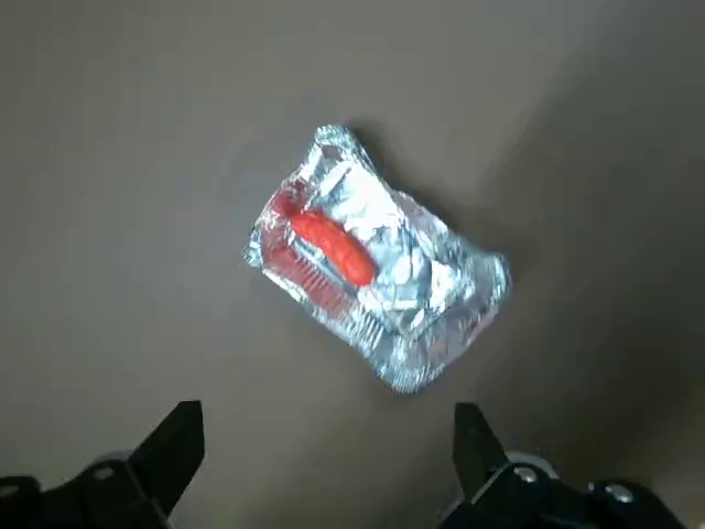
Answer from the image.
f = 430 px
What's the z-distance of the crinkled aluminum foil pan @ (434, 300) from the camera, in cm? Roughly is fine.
42 centimetres

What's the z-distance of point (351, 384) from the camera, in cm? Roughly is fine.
47 centimetres

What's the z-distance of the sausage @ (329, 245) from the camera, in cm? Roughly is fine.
43 centimetres

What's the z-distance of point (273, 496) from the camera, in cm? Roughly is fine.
52 centimetres

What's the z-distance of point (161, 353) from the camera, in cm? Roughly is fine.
50 centimetres

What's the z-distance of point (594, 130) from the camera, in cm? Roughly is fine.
39 centimetres

